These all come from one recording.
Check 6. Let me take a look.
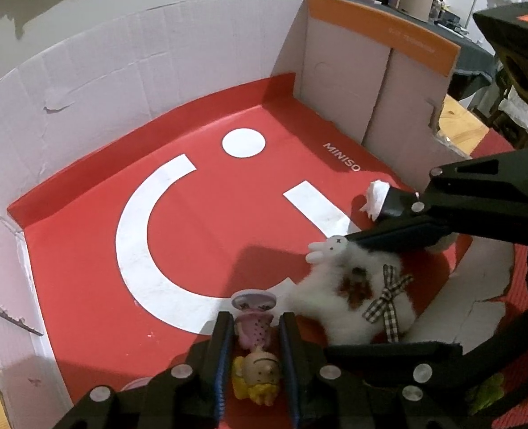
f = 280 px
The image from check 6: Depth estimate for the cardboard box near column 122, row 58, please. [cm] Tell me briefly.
That's 13.3 centimetres.

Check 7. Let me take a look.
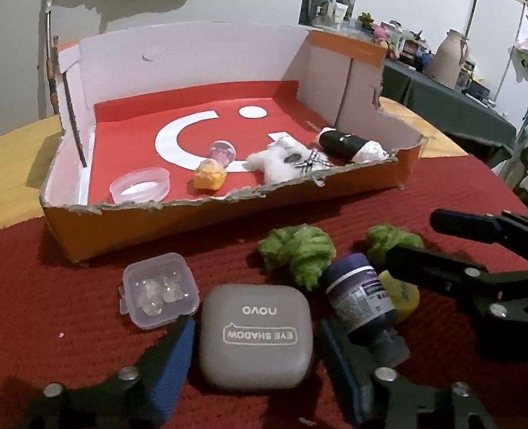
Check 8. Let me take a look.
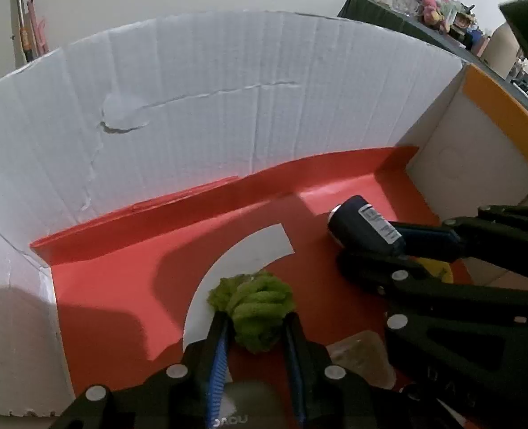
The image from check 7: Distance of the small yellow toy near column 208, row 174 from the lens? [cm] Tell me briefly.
It's roughly 17.0 centimetres from the lens.

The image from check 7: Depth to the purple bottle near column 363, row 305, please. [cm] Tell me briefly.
That's 11.1 centimetres.

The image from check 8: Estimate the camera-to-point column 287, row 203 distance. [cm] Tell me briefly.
16.2 centimetres from the camera.

